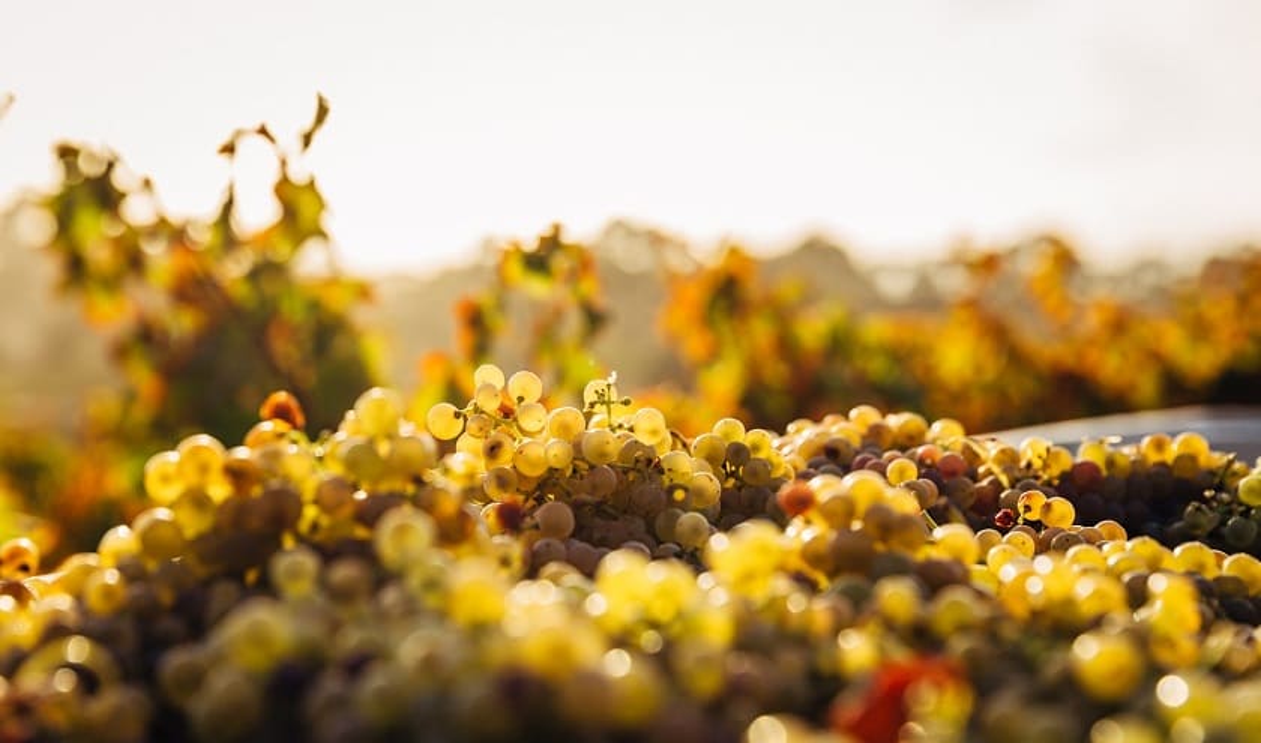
* **width across the grape at (1107, 665):** 1.4 cm.
* **the green grape at (257, 635) width, estimated:** 1.4 cm.
